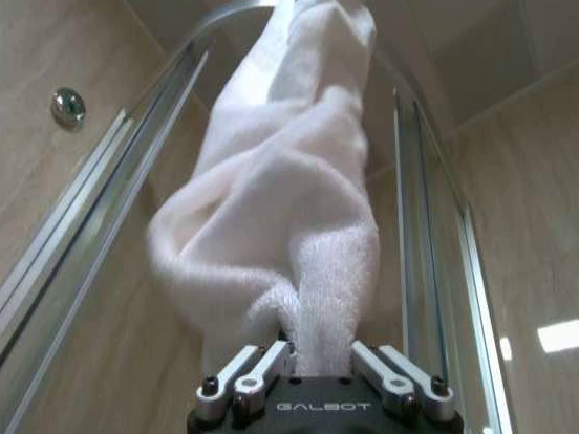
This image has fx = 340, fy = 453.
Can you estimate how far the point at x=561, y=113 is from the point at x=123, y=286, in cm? 143 centimeters
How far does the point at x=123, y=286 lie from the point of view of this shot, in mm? 1043 millimeters
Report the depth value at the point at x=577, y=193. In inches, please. 35 inches
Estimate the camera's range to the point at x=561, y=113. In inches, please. 42 inches
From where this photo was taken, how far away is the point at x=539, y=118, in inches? 44 inches
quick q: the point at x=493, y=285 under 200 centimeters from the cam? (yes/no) yes
